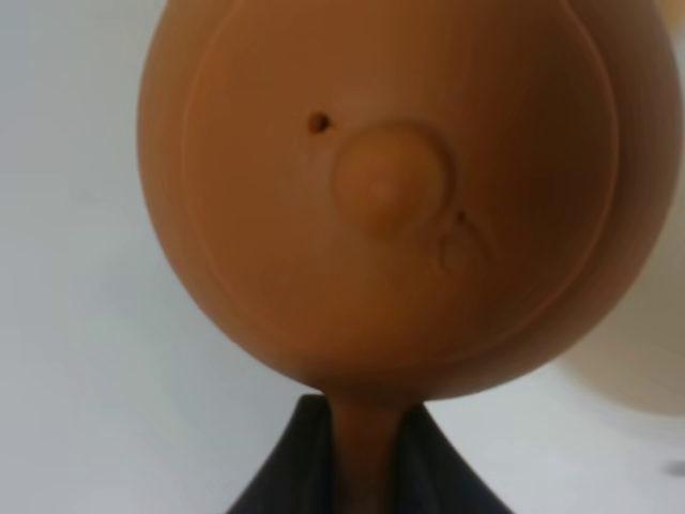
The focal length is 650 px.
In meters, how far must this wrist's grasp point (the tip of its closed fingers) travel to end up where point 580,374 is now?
0.180

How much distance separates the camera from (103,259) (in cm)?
36.0

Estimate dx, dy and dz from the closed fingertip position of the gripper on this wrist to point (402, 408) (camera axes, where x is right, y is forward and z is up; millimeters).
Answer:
(5, -20, 7)

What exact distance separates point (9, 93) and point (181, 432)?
208mm

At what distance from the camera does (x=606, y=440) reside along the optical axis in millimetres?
275

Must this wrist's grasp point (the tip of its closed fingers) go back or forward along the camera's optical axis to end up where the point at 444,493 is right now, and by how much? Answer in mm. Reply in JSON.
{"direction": "back", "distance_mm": 37}

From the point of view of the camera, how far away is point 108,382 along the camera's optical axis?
373 millimetres

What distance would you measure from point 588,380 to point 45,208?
28.6cm

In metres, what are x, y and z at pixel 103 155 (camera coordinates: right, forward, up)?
(-0.134, 0.358, 0.057)

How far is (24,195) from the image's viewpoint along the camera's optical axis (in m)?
0.350

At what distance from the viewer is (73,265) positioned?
14.10 inches

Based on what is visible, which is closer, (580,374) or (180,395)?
(580,374)

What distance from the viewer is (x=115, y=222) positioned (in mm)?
359

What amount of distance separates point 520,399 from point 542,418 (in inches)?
0.49

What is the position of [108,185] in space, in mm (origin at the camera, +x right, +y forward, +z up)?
(-131, 358, 41)

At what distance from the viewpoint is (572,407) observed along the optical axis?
28.4cm

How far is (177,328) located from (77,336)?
2.13 inches

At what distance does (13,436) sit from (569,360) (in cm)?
30.7

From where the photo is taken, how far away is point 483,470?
0.334 metres

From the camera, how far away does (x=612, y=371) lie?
263 millimetres

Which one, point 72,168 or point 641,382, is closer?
point 641,382

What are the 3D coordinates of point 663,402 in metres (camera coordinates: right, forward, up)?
(0.120, 0.250, -0.054)

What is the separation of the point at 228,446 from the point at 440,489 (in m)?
0.313

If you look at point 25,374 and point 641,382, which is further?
point 25,374

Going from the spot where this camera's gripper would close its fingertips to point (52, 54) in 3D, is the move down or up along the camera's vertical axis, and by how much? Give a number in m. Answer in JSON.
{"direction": "up", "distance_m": 0.142}
